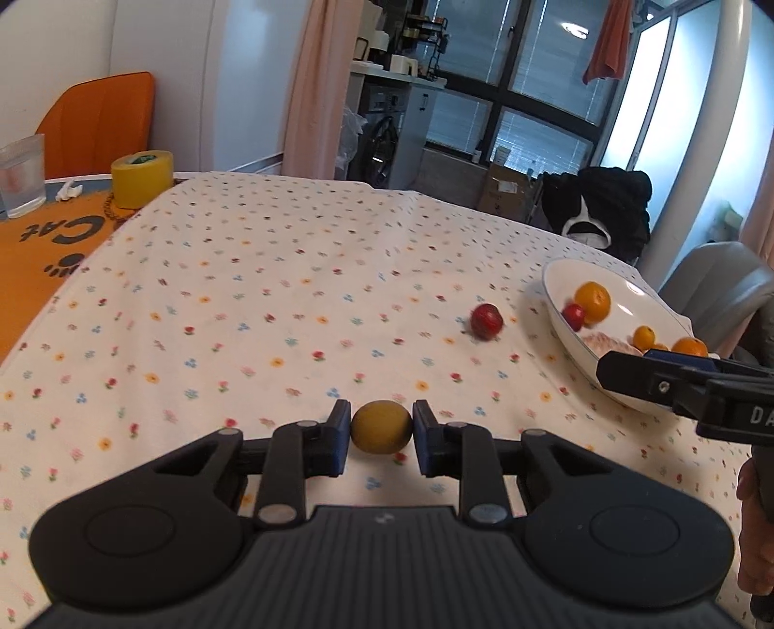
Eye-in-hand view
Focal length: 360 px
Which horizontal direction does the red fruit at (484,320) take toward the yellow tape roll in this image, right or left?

left

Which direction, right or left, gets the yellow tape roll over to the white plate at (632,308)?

right

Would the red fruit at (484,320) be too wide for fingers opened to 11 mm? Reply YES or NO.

YES

